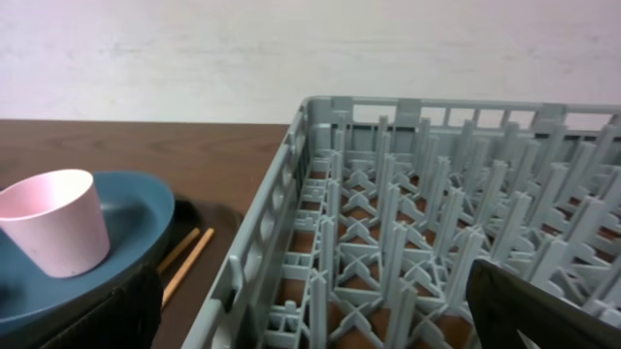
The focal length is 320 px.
Q1. Please verify whether the lens is less than 10 cm from the surface at (33,231).
A1. Nope.

Q2. Tell me the distance from the viewpoint to the surface at (339,125). Measure in centimeters.
A2. 45.8 cm.

Q3. What's the range from the camera to the surface at (277,78) in centimeters?
A3. 57.2 cm.

